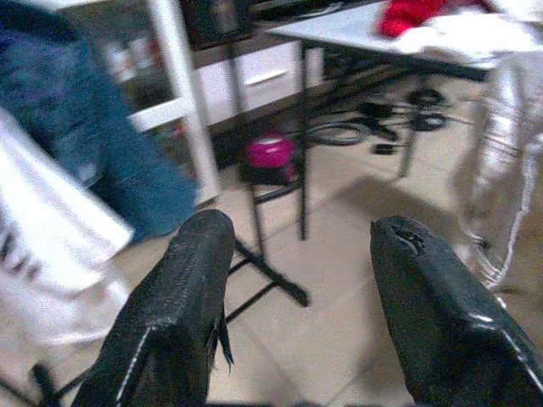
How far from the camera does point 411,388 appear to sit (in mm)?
74

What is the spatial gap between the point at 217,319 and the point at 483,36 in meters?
0.597

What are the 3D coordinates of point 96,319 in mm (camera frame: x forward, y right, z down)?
(643, -334, 218)

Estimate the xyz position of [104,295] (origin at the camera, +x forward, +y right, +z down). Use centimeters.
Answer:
(61.2, -30.3, 16.5)

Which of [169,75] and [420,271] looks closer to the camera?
[420,271]

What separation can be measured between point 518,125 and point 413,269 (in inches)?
14.44

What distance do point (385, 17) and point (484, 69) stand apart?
264 millimetres

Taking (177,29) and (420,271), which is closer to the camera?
(420,271)

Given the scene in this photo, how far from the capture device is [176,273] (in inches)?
2.65

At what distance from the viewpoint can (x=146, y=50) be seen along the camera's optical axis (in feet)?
3.381

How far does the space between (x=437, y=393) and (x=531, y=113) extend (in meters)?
0.376

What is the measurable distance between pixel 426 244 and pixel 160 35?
112.4 cm

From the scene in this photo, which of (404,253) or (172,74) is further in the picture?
(172,74)

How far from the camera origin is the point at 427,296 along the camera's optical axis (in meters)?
0.066

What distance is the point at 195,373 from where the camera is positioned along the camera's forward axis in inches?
2.64

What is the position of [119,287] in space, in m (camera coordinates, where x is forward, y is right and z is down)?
(0.635, -0.287, 0.157)

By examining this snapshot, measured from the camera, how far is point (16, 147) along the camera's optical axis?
0.468 m

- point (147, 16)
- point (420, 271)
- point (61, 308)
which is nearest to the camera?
point (420, 271)

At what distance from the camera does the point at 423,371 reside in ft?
0.224

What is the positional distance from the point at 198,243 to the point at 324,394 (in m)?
0.881

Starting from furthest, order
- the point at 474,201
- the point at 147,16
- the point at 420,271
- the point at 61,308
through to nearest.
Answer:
the point at 147,16 > the point at 61,308 > the point at 474,201 > the point at 420,271

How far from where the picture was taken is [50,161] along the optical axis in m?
0.502

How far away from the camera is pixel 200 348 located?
67mm
